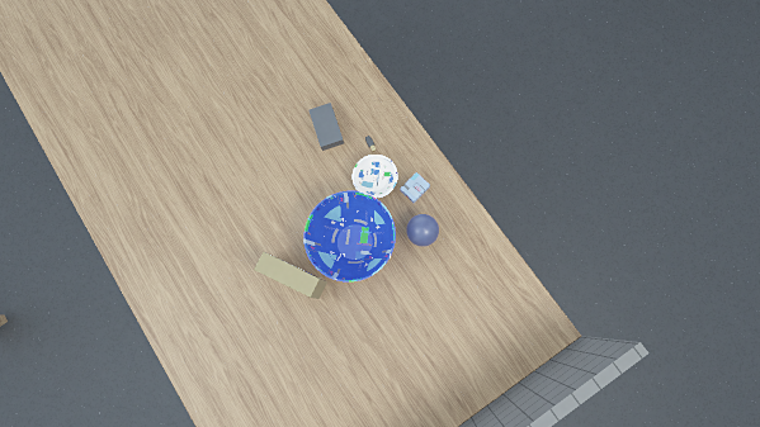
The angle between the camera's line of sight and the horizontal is 77 deg.
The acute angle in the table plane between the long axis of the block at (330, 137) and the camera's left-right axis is 72 deg.
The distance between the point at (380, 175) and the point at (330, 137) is 5.3 inches.
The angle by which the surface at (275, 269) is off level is 0 deg.
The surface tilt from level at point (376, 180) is 0 deg.
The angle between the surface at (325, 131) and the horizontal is 0 deg.
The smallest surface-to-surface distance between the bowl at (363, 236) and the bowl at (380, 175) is 0.9 inches.
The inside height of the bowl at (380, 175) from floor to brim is 1.3 inches.
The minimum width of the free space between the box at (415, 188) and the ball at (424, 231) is 1.4 inches.
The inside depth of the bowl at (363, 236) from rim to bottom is 3.3 inches.
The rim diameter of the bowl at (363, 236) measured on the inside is 6.8 inches.
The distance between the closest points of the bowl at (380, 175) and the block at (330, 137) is 2.6 inches.
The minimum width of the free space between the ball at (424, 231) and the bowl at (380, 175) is 2.8 inches.
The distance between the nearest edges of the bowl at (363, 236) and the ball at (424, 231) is 1.5 inches.
